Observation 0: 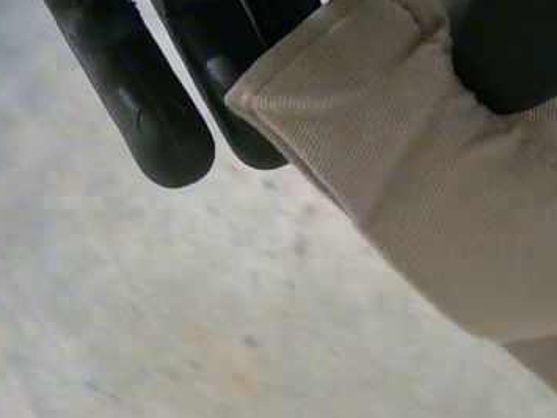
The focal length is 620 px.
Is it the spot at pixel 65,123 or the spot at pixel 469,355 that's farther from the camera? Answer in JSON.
{"value": "spot at pixel 65,123"}
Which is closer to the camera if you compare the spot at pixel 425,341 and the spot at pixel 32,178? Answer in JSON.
{"value": "spot at pixel 425,341"}
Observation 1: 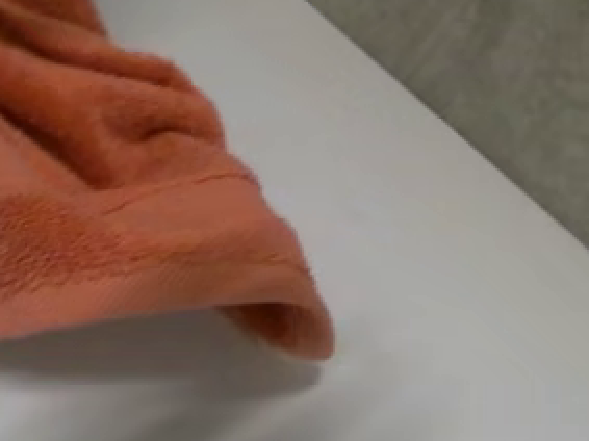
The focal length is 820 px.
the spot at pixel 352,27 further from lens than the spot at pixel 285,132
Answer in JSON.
{"value": true}
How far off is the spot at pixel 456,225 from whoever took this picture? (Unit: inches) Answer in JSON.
{"value_in": 21.8}
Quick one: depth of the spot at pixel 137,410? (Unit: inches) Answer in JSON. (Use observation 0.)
{"value_in": 24.9}
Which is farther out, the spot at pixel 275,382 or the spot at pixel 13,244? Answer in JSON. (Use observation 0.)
{"value": "spot at pixel 13,244"}
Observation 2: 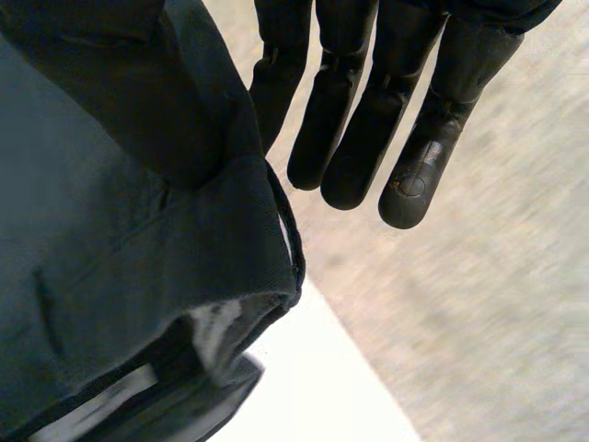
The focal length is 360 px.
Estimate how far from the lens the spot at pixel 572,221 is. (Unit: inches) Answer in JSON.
{"value_in": 20.9}
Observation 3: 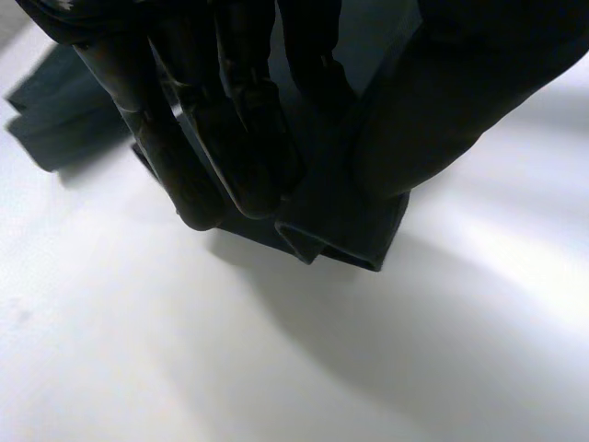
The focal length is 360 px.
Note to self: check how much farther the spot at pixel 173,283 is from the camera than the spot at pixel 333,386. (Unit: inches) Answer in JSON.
{"value_in": 2.2}
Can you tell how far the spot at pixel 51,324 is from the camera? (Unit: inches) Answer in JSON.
{"value_in": 9.6}
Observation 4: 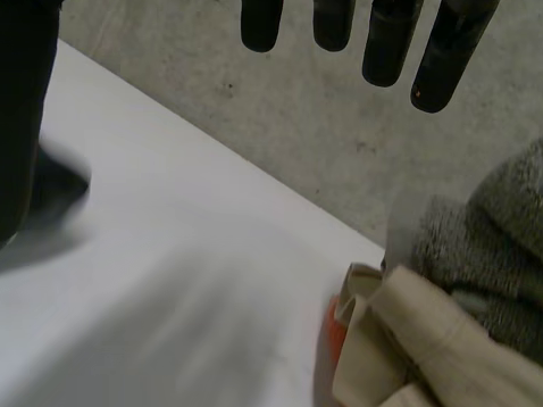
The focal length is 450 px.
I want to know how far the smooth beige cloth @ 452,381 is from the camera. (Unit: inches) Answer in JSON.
{"value_in": 8.0}
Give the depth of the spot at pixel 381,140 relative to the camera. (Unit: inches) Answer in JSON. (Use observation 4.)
{"value_in": 24.6}
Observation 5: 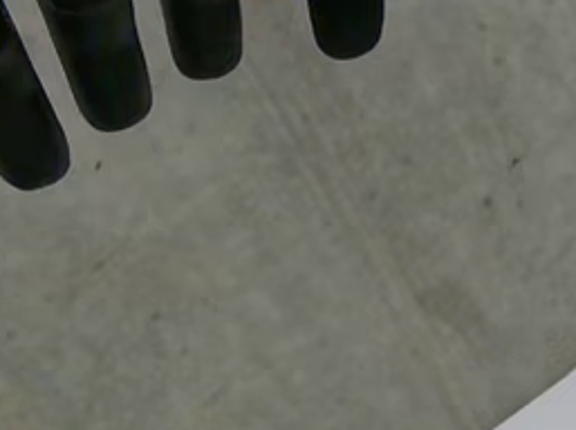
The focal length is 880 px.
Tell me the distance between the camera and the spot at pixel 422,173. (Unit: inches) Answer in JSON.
{"value_in": 26.2}
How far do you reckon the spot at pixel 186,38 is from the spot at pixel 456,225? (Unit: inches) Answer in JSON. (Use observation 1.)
{"value_in": 8.7}
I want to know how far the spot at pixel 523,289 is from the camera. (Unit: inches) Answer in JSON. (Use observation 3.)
{"value_in": 6.5}
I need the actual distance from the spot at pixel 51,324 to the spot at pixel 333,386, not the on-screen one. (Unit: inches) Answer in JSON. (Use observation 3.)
{"value_in": 7.9}
